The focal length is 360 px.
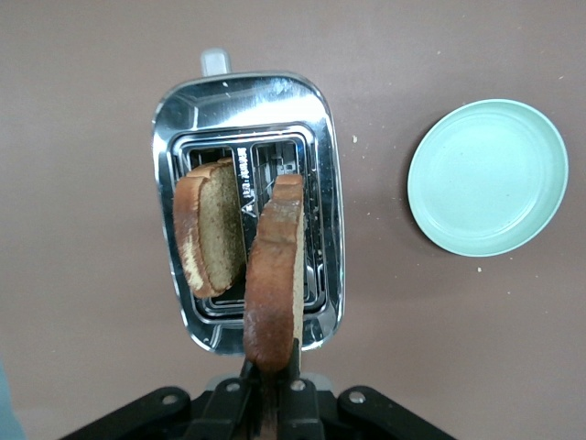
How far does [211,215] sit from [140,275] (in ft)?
0.935

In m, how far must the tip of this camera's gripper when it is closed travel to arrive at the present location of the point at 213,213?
0.149

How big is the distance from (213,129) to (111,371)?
1.503ft

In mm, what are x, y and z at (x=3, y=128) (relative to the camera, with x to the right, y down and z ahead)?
(-385, -125, 463)

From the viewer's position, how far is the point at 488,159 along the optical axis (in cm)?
45.4

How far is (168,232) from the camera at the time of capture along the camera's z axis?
0.986 feet

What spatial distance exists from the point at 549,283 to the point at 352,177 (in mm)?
322

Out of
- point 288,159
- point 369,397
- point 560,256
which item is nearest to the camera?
point 369,397

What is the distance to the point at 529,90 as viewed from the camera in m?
0.441

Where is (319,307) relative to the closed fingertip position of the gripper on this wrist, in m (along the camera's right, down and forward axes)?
(0.031, 0.013, 0.156)

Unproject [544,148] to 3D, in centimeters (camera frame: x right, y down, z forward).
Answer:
(31.2, -9.5, 44.2)

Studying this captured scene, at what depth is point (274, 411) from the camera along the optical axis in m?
0.131

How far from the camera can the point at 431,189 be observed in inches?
18.28

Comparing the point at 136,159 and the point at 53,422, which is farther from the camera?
the point at 53,422

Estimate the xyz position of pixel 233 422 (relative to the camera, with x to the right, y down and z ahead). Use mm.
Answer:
(-16, 53, 94)

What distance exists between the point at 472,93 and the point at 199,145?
1.161ft

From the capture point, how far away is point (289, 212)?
0.162 m

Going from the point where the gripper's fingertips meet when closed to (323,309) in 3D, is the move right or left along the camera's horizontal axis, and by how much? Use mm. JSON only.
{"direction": "right", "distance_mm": 35}

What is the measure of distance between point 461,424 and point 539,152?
0.424 m

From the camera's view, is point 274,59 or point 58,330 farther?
point 58,330

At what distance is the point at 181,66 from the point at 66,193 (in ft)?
0.770

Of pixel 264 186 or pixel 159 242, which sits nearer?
pixel 264 186

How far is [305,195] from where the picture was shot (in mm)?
294

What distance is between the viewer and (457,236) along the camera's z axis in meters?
0.474

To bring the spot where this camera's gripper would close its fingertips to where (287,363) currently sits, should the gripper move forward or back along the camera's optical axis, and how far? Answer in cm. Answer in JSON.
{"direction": "back", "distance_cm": 3.0}

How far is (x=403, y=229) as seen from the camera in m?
0.485

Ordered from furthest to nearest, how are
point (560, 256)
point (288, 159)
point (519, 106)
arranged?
point (560, 256)
point (519, 106)
point (288, 159)
